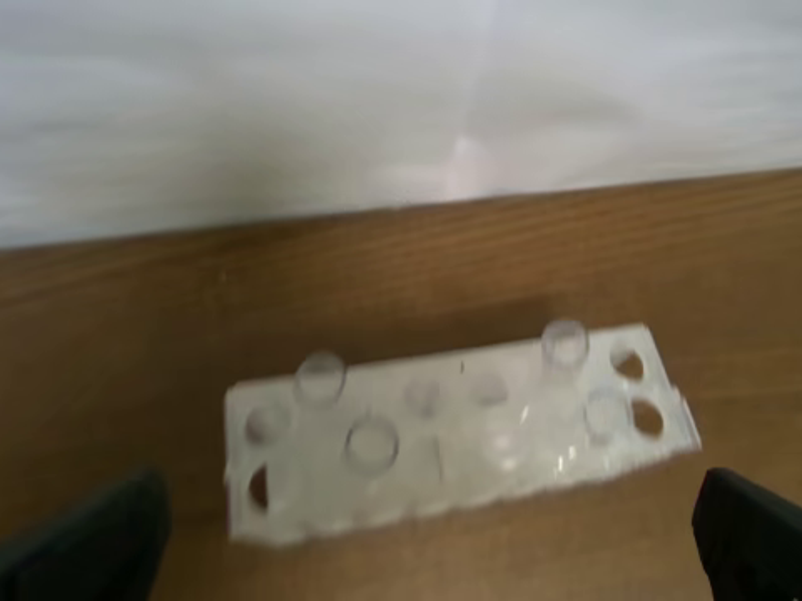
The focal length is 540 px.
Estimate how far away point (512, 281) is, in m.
0.349
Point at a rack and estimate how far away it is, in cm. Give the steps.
Pixel: (472, 468)
Edge pixels: (226, 466), (665, 375)
Size in the image = √((665 − 226)² + (466 − 375)²) = 448 px
True size ≈ 18.2 cm
Depth = focal length × true size ÷ size in the image = 540 × 18.2 ÷ 448 = 21.9 cm
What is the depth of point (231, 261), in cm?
33.6
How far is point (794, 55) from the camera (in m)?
0.313
